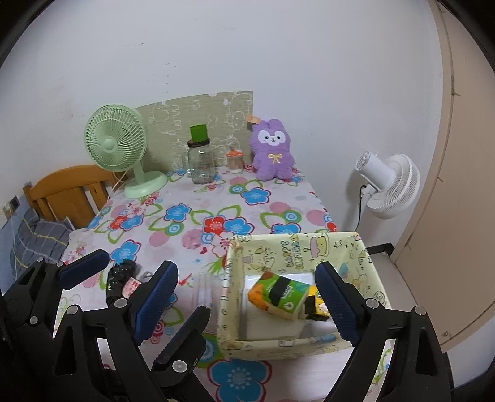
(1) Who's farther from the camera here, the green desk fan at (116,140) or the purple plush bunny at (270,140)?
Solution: purple plush bunny
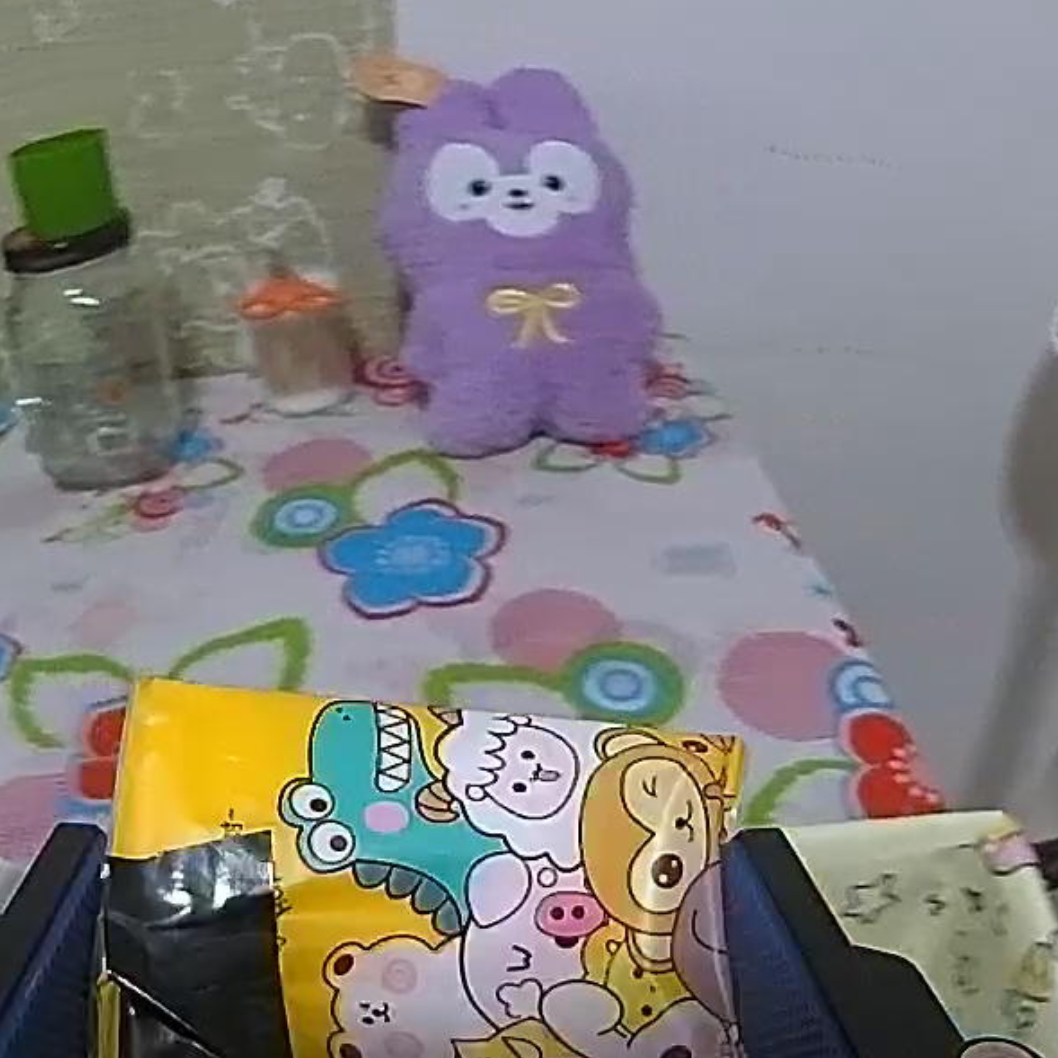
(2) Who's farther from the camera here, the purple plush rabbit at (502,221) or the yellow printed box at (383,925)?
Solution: purple plush rabbit
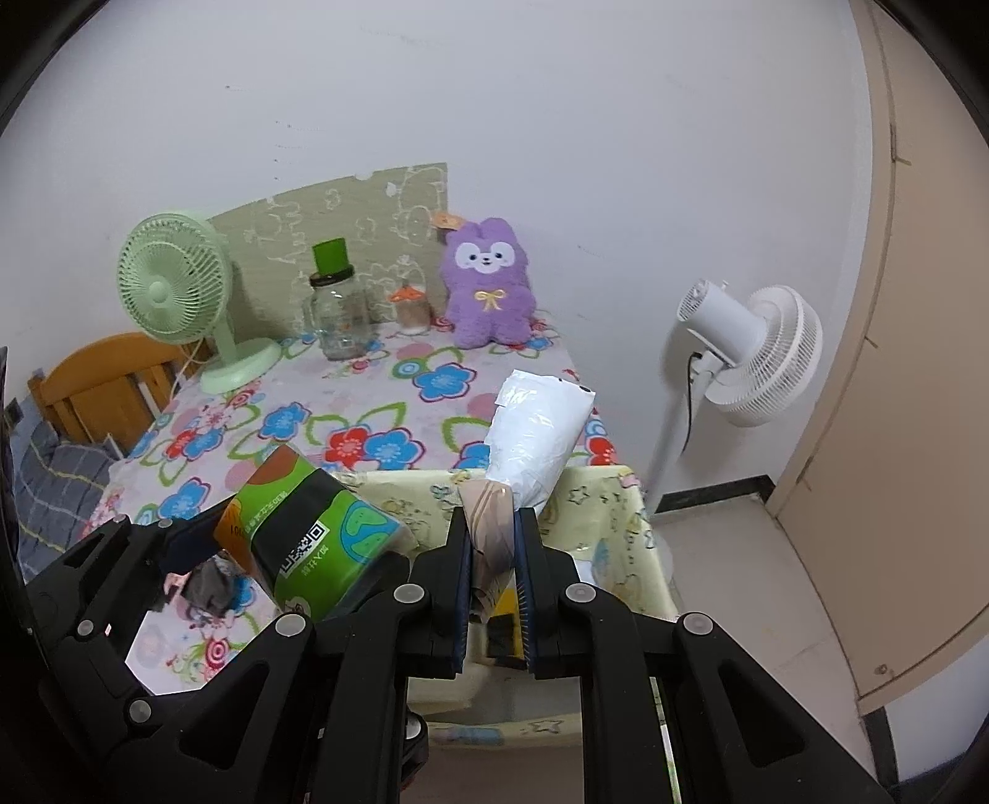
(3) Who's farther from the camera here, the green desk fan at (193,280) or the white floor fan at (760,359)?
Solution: white floor fan
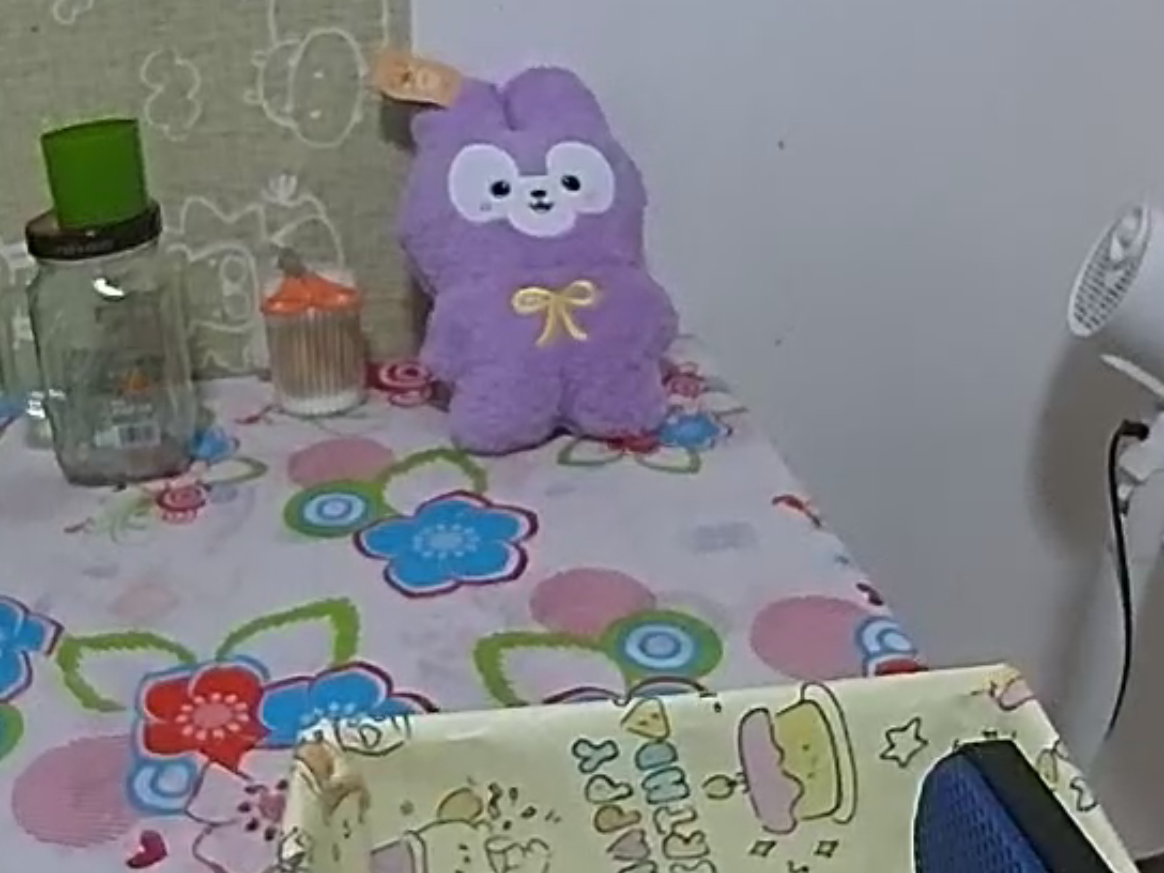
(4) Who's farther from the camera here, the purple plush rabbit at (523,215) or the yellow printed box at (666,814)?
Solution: purple plush rabbit
